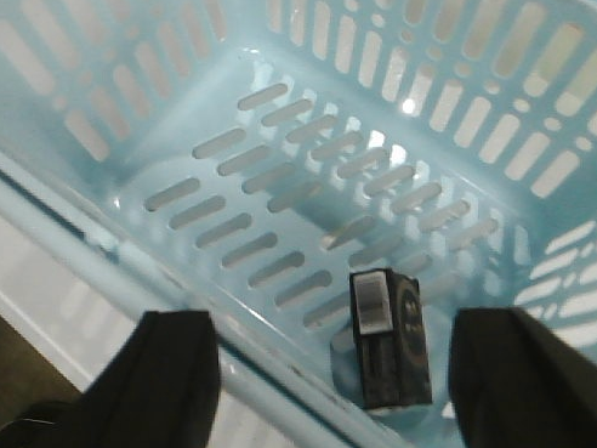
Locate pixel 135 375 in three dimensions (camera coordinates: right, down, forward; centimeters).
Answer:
(-2.5, 2.3, 9.5)

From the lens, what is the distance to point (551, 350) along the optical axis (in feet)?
0.300

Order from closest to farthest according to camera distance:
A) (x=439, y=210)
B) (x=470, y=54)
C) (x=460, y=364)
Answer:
(x=460, y=364) → (x=470, y=54) → (x=439, y=210)

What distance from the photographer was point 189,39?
378 mm

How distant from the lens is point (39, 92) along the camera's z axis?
305 mm

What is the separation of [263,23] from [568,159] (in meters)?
0.217

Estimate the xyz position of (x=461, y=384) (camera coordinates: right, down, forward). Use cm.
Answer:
(2.9, 2.8, 10.6)

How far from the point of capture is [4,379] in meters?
1.159

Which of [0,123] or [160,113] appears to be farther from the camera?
[160,113]

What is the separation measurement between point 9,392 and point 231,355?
3.683ft

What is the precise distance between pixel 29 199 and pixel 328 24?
225 mm

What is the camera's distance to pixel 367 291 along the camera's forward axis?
319 mm

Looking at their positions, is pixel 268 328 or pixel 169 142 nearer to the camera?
pixel 268 328

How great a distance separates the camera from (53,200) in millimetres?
208

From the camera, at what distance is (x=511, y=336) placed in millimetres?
102

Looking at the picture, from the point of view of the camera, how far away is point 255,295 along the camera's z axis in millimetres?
373

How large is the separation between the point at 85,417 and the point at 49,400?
3.870 ft

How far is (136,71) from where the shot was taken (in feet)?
1.170

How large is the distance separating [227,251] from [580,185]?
21.3 cm

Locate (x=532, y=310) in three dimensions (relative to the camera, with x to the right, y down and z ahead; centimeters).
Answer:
(12.1, 4.5, 31.0)

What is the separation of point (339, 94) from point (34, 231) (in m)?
0.257

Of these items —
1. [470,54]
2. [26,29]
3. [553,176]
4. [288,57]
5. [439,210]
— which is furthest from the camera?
[288,57]

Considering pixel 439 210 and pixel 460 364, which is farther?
pixel 439 210
